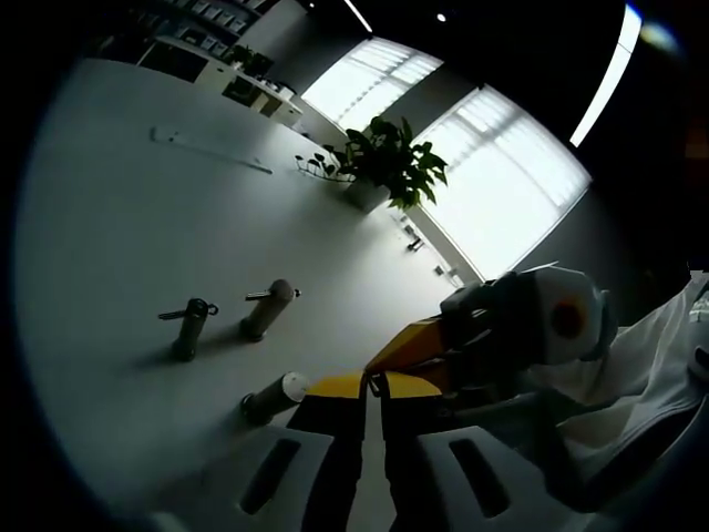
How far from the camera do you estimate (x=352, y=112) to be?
2.803 meters

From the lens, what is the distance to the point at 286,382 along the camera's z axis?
4.61 inches

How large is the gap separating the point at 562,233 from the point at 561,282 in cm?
253.4

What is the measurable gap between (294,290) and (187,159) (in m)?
0.308

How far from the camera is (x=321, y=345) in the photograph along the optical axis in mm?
252

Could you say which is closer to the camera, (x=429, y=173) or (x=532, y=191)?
(x=429, y=173)

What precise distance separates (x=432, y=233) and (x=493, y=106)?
1.786m

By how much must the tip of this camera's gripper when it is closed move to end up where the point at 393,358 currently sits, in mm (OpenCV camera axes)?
(10, -9, 11)

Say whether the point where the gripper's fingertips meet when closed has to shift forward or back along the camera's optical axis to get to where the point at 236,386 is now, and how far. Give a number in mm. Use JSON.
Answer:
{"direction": "forward", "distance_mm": 30}

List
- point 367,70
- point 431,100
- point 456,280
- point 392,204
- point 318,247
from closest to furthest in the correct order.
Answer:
point 318,247 → point 392,204 → point 456,280 → point 431,100 → point 367,70

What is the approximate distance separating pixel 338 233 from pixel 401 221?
3.136ft

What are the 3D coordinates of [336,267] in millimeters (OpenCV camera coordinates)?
(-58, -7, 404)

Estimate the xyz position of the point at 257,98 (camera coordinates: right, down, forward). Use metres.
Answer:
(-1.680, -2.595, 2.498)

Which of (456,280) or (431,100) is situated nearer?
(456,280)

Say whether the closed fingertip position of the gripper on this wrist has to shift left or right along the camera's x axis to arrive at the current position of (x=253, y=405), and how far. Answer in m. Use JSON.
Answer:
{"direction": "left", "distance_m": 0.086}

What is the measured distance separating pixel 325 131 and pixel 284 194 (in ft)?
10.498

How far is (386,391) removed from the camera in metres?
0.092

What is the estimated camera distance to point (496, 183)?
2.082 metres

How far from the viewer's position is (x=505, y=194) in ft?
6.737

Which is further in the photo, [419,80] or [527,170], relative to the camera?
[419,80]

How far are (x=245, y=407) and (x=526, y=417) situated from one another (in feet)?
1.109

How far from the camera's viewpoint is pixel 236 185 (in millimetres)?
325

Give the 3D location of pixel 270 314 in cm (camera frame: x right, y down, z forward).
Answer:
(-7.9, 3.4, 17.4)

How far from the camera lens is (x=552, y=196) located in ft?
6.002

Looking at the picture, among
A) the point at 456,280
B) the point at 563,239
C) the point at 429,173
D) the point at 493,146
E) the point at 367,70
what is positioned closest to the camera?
the point at 429,173

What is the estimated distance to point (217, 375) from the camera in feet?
0.454

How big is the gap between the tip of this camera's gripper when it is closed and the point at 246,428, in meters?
0.110
